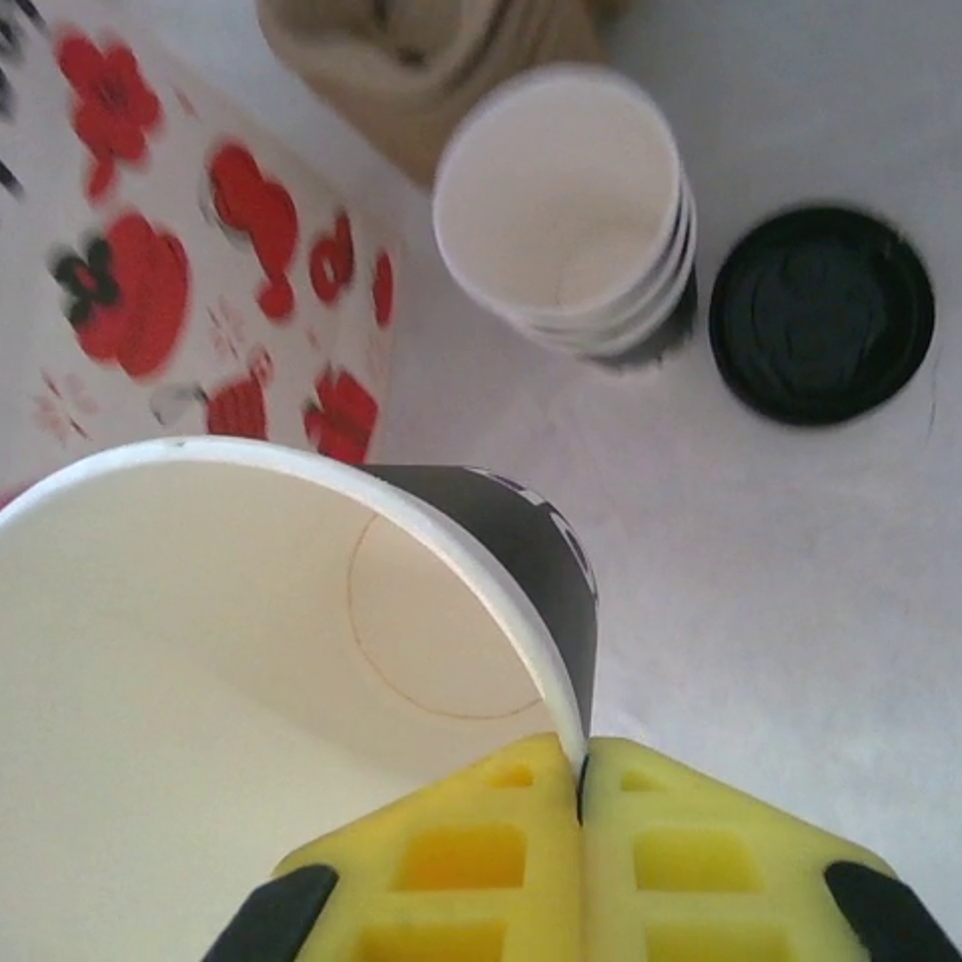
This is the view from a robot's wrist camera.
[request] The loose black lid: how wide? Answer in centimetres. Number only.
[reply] 8.9
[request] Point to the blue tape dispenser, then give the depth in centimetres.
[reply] No blue tape dispenser in this image
